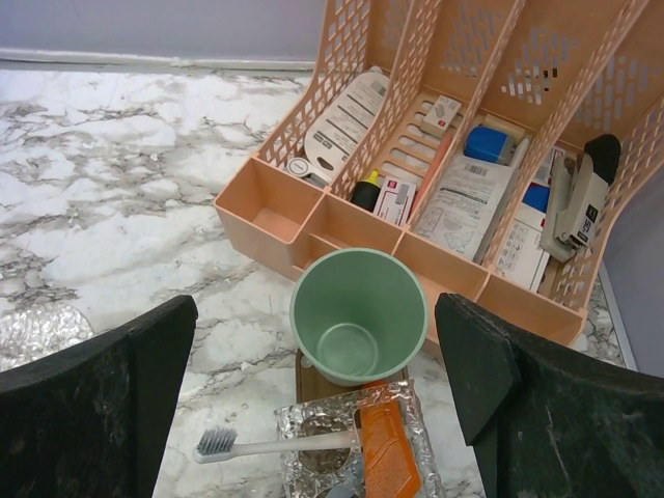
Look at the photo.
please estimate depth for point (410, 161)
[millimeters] 500
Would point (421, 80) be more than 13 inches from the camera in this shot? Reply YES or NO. YES.
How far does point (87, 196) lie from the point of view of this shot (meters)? 0.47
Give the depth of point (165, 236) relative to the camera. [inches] 18
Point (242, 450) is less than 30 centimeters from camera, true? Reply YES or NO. YES.
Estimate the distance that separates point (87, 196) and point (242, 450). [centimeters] 38
